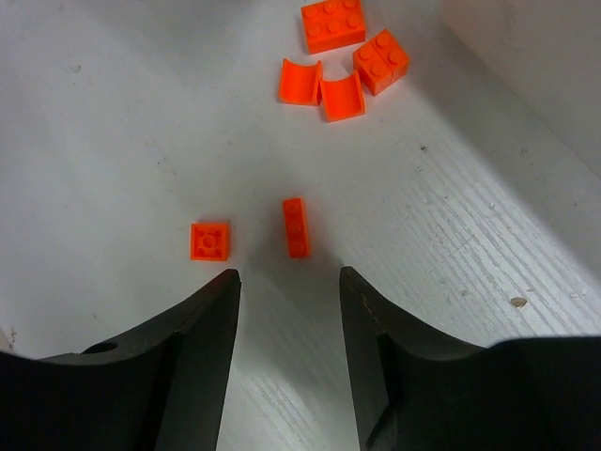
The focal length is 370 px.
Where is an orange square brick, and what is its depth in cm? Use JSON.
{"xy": [209, 237], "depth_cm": 15.9}
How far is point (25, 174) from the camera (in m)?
0.178
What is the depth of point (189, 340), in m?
0.085
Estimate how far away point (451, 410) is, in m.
0.047
